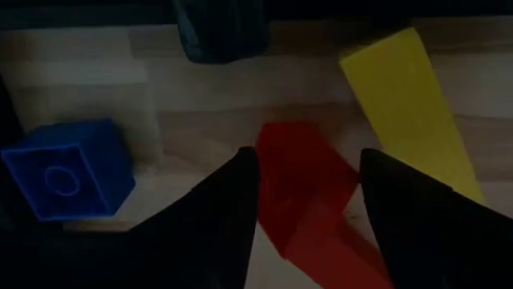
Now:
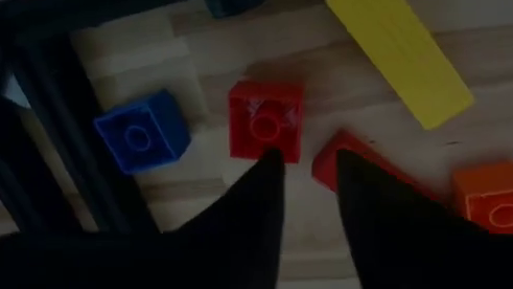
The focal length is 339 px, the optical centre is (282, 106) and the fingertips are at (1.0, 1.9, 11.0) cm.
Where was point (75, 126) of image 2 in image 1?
out of view
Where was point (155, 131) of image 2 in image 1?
[86, 176]
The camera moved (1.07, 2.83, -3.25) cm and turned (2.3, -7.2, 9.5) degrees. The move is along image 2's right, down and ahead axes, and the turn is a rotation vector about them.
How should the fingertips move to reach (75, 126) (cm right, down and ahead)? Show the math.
Match in image 1: out of view, so can't triangulate
Depth by eye ≈ 16.5 cm
Right of the camera = (x - centre x) * depth / focal length = (75 - 282) * 16.5 / 339 = -10.1 cm
Down from the camera = (y - centre y) * depth / focal length = (126 - 106) * 16.5 / 339 = 1.0 cm
Offset = (right, down, depth) - fingertips = (-10.1, 1.0, 16.5) - (1.0, 1.9, 11.0) = (-11.1, -0.9, 5.5) cm
Between the fingers? no
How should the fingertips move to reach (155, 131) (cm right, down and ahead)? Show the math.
Match in image 1: (86, 176)
Lens distortion: small
Without the rotation = (86, 176) rotated by (-2.3, 7.2, -9.5) degrees = (152, 212)
Shift in y = 212 - 131 = 81 px
Pixels from centre = 212 - 106 = 106 px
Depth = (focal length * move down - pixels from centre * move ahead) / shift = (339 * 2.83 - 106 * (-3.25)) / 81 = (959.37 - (-344.5)) / 81 = 1303.87 / 81 = 16.1 cm
Right of the camera = (x - centre x) * depth / focal length = (155 - 282) * 16.1 / 339 = -6.0 cm
Down from the camera = (y - centre y) * depth / focal length = (131 - 106) * 16.1 / 339 = 1.2 cm
Offset = (right, down, depth) - fingertips = (-6.0, 1.2, 16.1) - (1.0, 1.9, 11.0) = (-7.0, -0.7, 5.1) cm
Between the fingers? no
